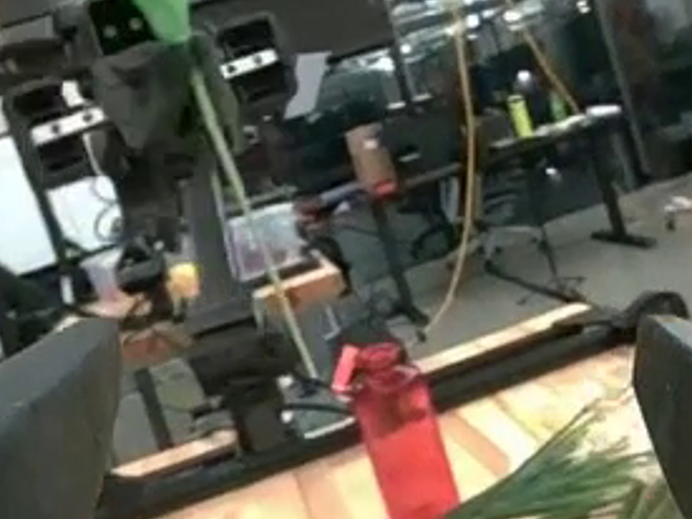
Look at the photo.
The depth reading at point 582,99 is five hundred eight centimetres.
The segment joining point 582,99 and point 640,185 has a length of seventy-two centimetres.
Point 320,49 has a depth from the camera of four hundred sixty-seven centimetres.
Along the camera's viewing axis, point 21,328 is one hundred ninety-eight centimetres out.
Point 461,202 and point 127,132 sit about four hundred fifty-four centimetres from each other.
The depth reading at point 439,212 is five hundred five centimetres.
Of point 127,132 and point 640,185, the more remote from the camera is point 640,185.
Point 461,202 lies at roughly four hundred ninety-five centimetres from the camera.
